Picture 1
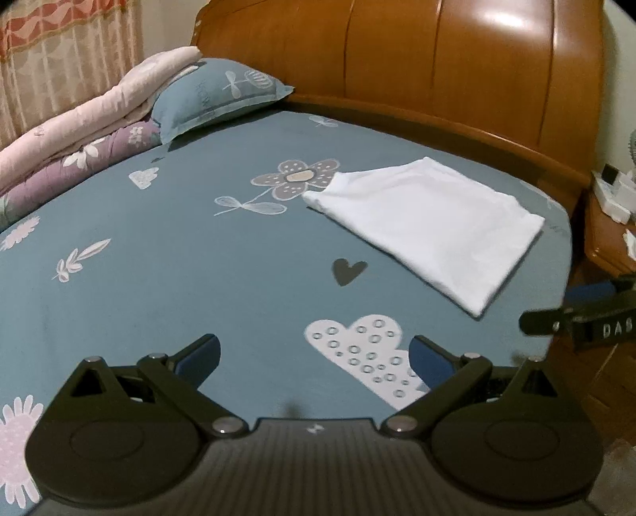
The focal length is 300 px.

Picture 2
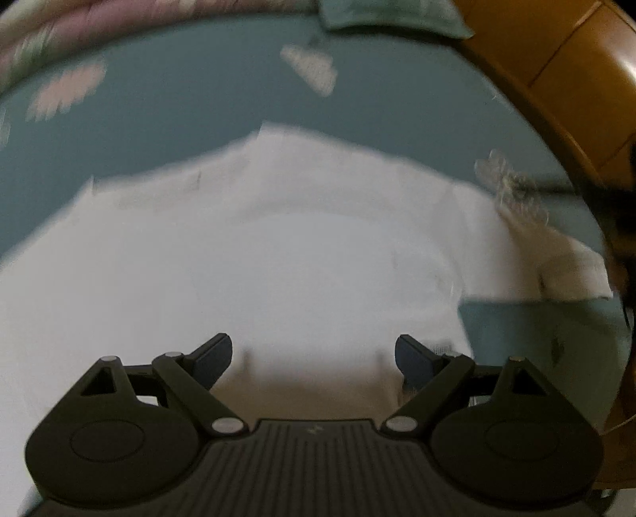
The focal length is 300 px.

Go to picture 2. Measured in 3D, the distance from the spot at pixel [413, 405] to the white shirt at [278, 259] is 186 mm.
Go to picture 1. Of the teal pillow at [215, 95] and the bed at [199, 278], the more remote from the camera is the teal pillow.
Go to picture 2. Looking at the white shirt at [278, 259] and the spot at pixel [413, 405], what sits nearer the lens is the spot at pixel [413, 405].
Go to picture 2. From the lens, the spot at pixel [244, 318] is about 216 mm away.
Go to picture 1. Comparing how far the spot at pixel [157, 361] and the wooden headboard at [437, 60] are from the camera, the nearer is the spot at pixel [157, 361].
